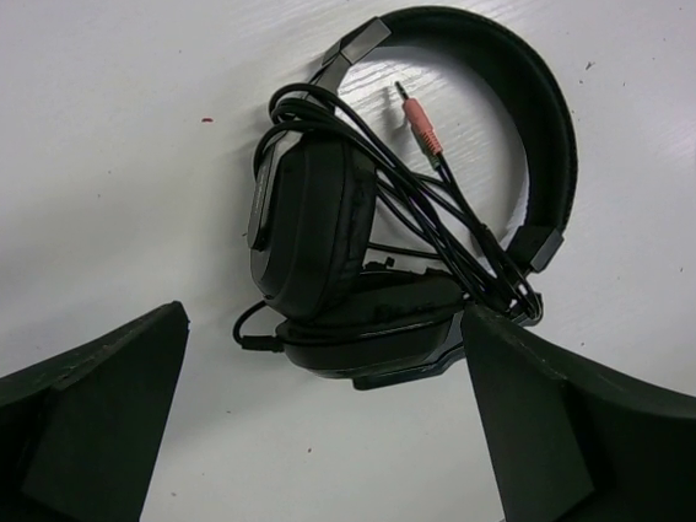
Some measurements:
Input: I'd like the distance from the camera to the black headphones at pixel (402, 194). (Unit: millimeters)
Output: 219
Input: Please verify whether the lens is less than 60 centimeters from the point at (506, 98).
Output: Yes.
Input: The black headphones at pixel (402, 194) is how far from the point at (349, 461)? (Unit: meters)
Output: 0.179
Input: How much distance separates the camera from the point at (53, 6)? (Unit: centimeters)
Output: 21.8
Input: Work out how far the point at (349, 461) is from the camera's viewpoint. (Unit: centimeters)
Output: 30.3
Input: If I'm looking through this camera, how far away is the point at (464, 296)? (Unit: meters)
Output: 0.240
